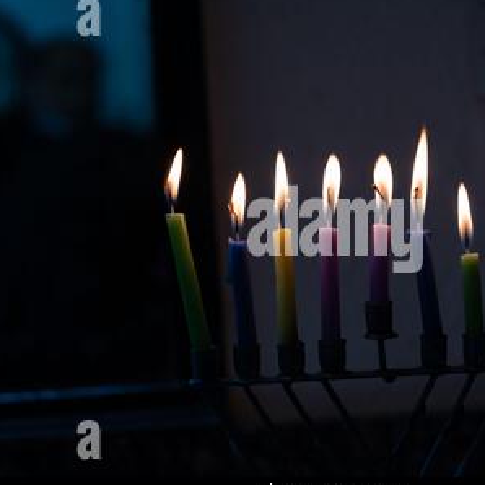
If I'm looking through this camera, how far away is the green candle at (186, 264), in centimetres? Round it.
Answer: 87 centimetres from the camera.
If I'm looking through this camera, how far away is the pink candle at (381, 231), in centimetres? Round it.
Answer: 88 centimetres from the camera.
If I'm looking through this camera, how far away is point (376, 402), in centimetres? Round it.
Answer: 113 centimetres from the camera.
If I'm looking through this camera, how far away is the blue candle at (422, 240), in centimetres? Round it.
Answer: 89 centimetres from the camera.
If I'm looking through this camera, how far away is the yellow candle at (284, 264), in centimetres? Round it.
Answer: 88 centimetres from the camera.
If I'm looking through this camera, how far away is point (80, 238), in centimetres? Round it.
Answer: 114 centimetres from the camera.
